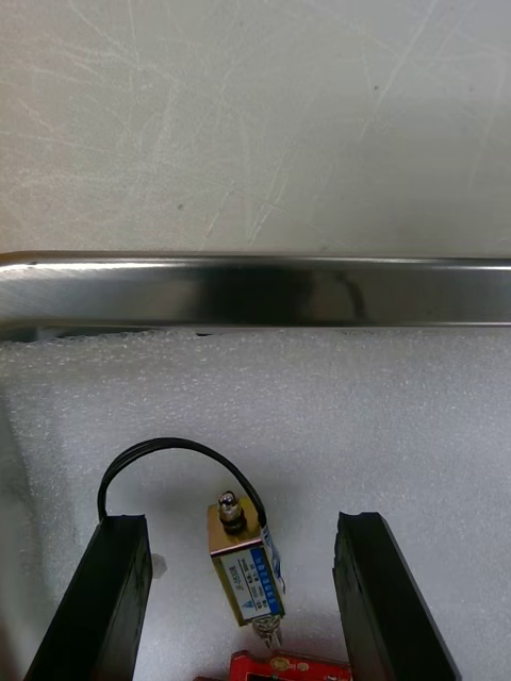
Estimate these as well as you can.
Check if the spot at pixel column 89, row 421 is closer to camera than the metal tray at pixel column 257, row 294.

No

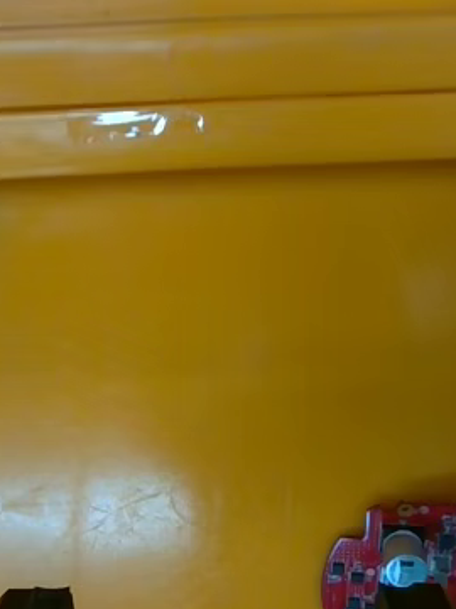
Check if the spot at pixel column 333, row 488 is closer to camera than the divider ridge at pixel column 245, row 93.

No

